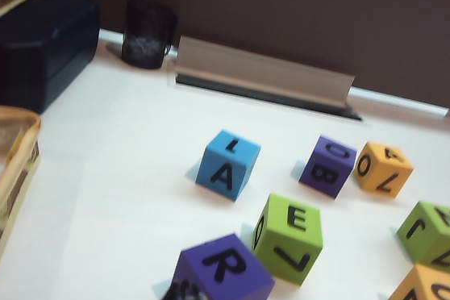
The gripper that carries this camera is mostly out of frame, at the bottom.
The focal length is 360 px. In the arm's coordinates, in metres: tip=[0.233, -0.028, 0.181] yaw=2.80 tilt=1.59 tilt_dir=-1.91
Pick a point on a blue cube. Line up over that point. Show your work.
Blue cube: pixel (229, 158)
Where the gripper would land: below the image
Offset right in the image ≈ 0.041 m
Offset up in the image ≈ 0.272 m
Image right, in the arm's axes = (cos(yaw), sin(yaw)) = (cos(2.80), sin(2.80)) = (-0.942, 0.335)
Image up, in the arm's axes = (-sin(yaw), cos(yaw)) = (-0.335, -0.942)
Move = offset right · image right + offset up · image up = 0.041 · (-0.942, 0.335) + 0.272 · (-0.335, -0.942) = (-0.130, -0.242) m
New position = tip + move = (0.233, -0.028) + (-0.130, -0.242) = (0.103, -0.270) m
Distance to move = √((-0.130)² + (-0.242)²) = 0.275 m
Lined up to begin with (within 0.02 m)? 0.275 ≥ 0.02, so no
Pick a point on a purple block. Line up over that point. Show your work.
Purple block: pixel (329, 166)
Where the gripper would land: below the image
Offset right in the image ≈ 0.171 m
Offset up in the image ≈ 0.323 m
Image right, in the arm's axes = (cos(yaw), sin(yaw)) = (cos(2.80), sin(2.80)) = (-0.942, 0.335)
Image up, in the arm's axes = (-sin(yaw), cos(yaw)) = (-0.335, -0.942)
Move = offset right · image right + offset up · image up = 0.171 · (-0.942, 0.335) + 0.323 · (-0.335, -0.942) = (-0.269, -0.247) m
New position = tip + move = (0.233, -0.028) + (-0.269, -0.247) = (-0.036, -0.275) m
Distance to move = √((-0.269)² + (-0.247)²) = 0.365 m
Lined up to begin with (within 0.02 m)? 0.365 ≥ 0.02, so no
